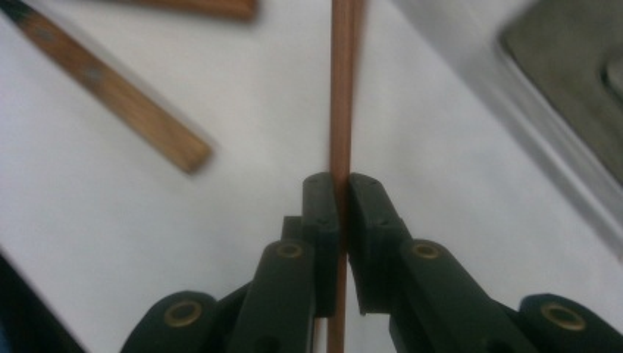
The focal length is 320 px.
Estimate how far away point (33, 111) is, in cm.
15.1
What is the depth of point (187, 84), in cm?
15.3
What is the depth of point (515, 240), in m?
0.15
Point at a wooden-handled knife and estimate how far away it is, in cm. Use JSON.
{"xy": [178, 143], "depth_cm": 14.2}
